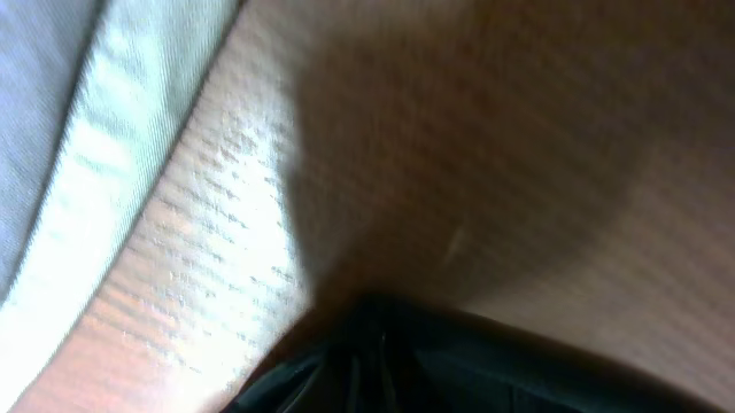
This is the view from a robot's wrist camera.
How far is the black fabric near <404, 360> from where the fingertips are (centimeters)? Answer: 2.6 centimeters
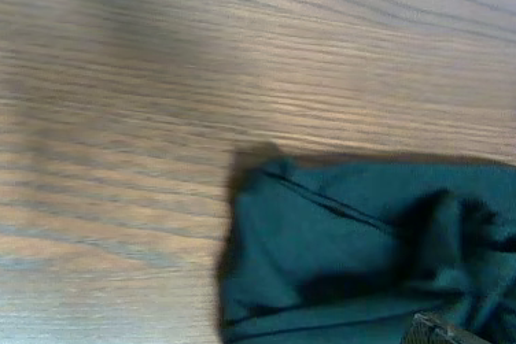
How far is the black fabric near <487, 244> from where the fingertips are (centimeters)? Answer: 31.7 centimeters
